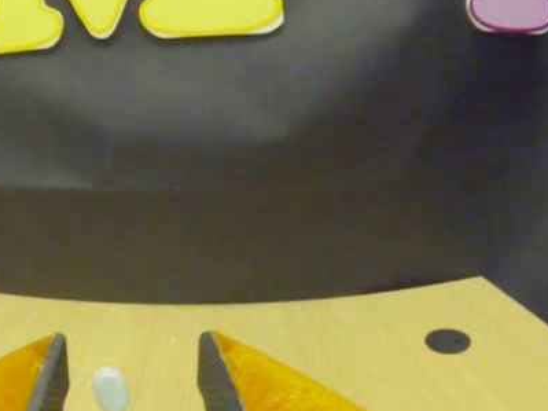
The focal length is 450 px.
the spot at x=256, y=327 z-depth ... 49 cm
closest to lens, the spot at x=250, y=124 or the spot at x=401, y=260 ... The spot at x=250, y=124
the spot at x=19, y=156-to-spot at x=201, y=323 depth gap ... 8 cm
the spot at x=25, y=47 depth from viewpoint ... 39 cm
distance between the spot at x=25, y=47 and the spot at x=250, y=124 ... 27 cm
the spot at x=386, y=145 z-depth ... 47 cm
